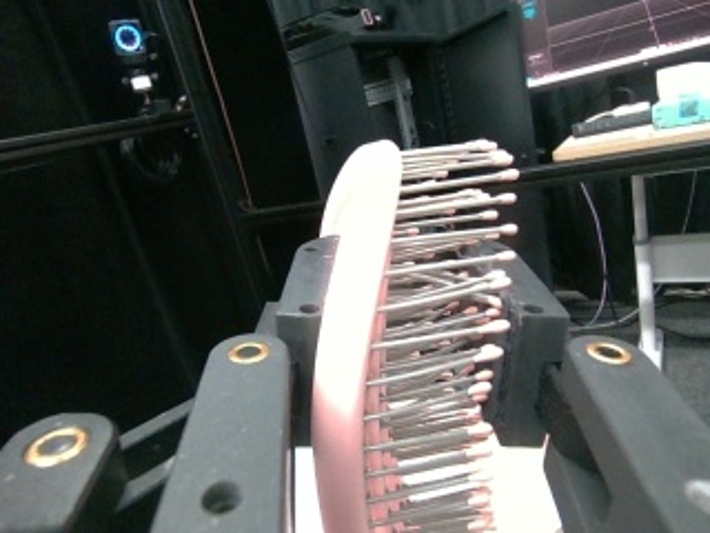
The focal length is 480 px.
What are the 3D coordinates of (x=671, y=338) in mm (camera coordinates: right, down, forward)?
(1069, 244, 1602)

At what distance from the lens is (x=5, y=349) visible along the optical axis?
1001mm

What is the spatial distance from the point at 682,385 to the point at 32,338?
66.75 inches

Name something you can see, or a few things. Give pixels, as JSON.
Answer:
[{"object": "pink hairbrush", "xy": [382, 334]}]

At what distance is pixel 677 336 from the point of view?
1.61 meters

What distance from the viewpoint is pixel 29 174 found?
1040 mm

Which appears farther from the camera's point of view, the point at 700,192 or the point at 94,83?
the point at 700,192

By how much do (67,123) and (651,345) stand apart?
170.1 cm

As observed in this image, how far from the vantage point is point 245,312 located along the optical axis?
4.932ft

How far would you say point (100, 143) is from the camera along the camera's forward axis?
1.12m

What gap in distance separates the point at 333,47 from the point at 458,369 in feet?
4.80

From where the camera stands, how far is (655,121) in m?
1.03

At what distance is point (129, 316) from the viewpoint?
1248 mm

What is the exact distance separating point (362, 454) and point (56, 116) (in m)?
1.28

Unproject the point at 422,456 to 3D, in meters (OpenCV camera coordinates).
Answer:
(0.012, 0.033, 0.084)

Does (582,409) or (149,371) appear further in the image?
(149,371)

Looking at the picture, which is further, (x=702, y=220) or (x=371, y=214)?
(x=702, y=220)

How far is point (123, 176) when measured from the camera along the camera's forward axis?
4.025 ft
